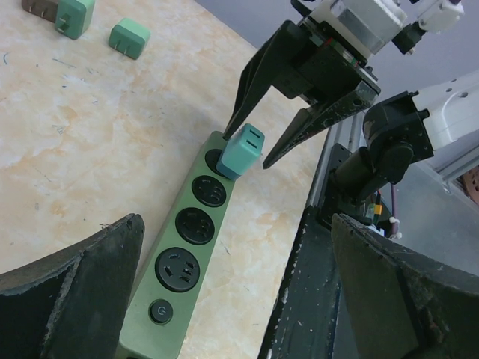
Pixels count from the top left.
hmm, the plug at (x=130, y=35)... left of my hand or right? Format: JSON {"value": "left"}
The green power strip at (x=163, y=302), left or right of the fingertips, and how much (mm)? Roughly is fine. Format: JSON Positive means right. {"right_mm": -52}
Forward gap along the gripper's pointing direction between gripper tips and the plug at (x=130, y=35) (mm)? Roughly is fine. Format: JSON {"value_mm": 322}
